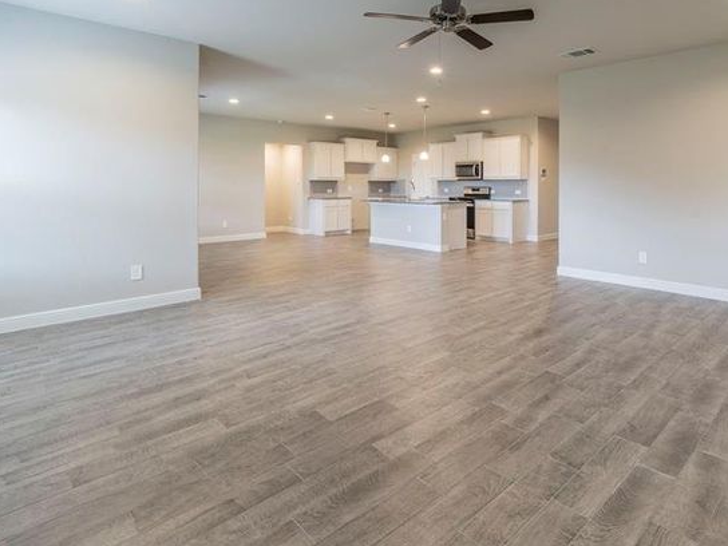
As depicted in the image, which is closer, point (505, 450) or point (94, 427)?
point (505, 450)

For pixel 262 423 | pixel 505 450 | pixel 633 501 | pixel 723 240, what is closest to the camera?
pixel 633 501

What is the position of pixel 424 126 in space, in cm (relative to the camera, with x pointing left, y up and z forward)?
(-155, 360, 1037)

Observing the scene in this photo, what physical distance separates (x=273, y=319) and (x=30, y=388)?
1.69 metres

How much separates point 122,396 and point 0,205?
93.9 inches

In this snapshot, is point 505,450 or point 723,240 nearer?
point 505,450

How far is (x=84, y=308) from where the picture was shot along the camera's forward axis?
4.66 meters

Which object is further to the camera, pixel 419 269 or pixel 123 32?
pixel 419 269

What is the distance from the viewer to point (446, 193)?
1081 cm

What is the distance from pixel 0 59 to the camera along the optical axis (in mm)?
4064

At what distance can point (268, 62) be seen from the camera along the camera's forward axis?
215 inches

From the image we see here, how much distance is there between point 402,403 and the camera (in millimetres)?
2589

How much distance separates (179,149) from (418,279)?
308 centimetres

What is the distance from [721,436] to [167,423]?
109 inches

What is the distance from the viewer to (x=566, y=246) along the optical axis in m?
5.55

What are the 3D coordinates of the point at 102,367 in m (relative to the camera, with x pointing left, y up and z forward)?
(1.68, -0.59, 3.46)

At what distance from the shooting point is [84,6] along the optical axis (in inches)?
155

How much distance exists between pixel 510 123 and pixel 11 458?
905 cm

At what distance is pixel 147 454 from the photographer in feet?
7.70

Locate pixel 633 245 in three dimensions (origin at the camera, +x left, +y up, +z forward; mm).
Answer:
(-3286, 325, 4851)

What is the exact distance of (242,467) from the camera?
85.3 inches

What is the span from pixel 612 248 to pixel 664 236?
2.13 feet

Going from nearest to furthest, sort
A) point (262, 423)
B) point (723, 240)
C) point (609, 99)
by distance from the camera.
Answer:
point (262, 423), point (723, 240), point (609, 99)
